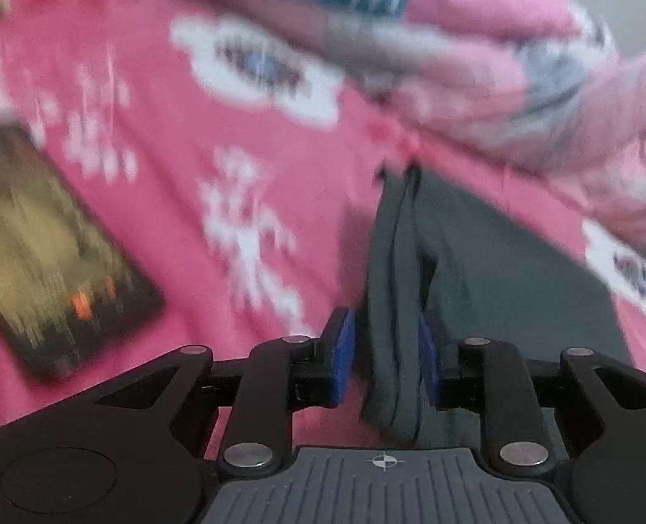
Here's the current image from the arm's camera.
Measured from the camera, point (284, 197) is 31.5 centimeters away.
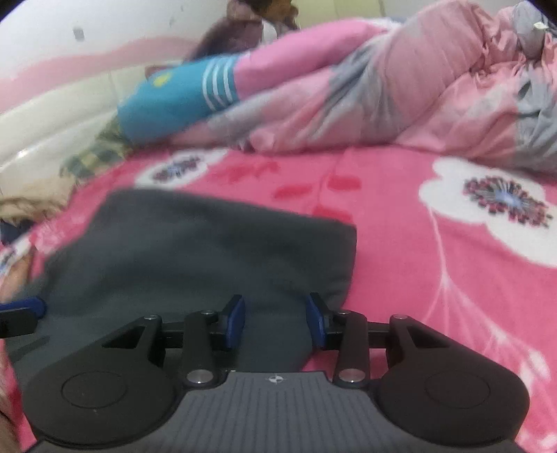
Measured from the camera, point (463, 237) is 19.2 centimeters away.
